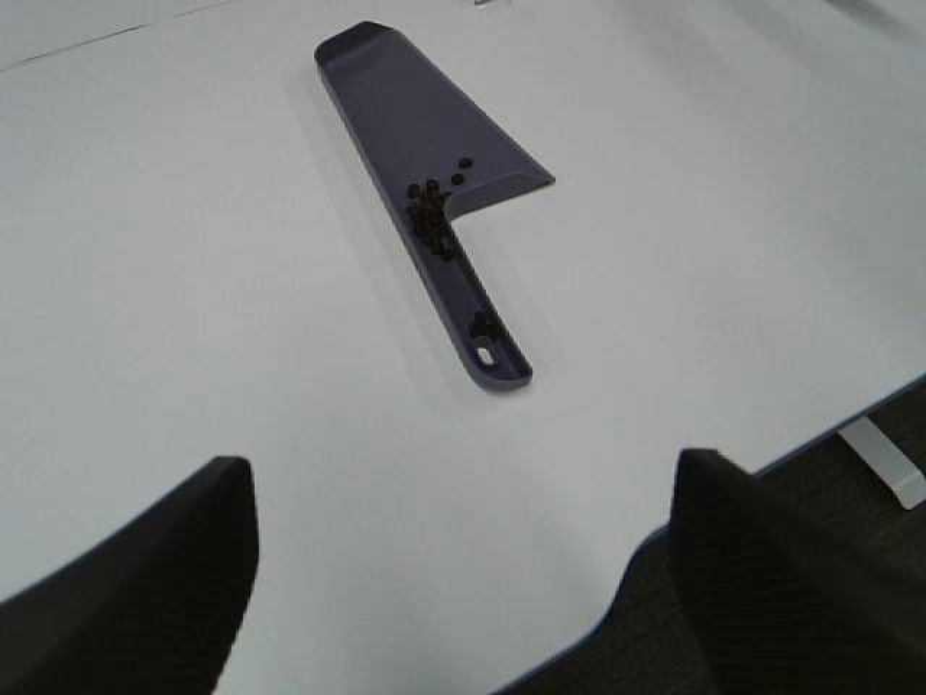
The TCP must translate sideways to align with the dustpan at x=413, y=118, by 2.9 cm left.
The dustpan at x=413, y=118 lies ahead of the gripper tips, along the gripper axis, by 44.5 cm.
In the wrist camera image, the vertical offset of the dustpan at x=413, y=118 from the gripper's pointing line is 2.2 cm up.
